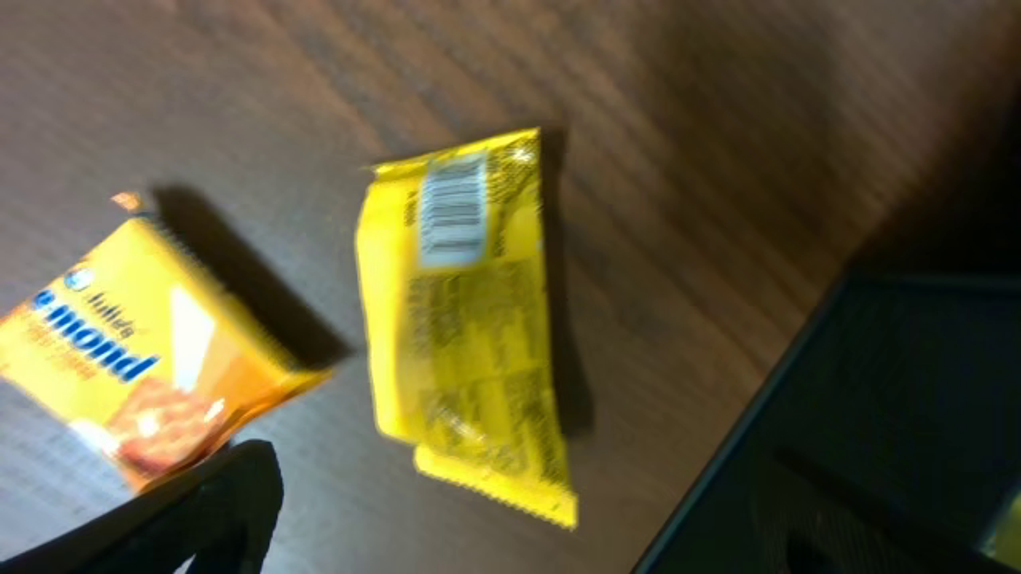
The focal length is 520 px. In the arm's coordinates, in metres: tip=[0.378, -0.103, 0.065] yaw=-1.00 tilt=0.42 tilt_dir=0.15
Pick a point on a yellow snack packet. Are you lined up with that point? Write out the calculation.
Yellow snack packet: at (452, 263)
Spot straight below the gripper: (480, 400)
Error right in the picture ≈ -0.008 m
Error up in the picture ≈ 0.037 m
Picture right, in the arm's axes = (cos(yaw), sin(yaw)) = (cos(-1.00), sin(-1.00)) = (0.540, -0.841)
Picture up, in the arm's axes = (-sin(yaw), cos(yaw)) = (0.841, 0.540)
Move = error right × picture right + error up × picture up = -0.008 × (0.540, -0.841) + 0.037 × (0.841, 0.540) = (0.027, 0.027) m
Goal = tip + move = (0.378, -0.103) + (0.027, 0.027) = (0.405, -0.076) m
Distance to move = √(0.027² + 0.027²) = 0.038 m
Lined up (within 0.02 m)? 0.038 ≥ 0.02, so no
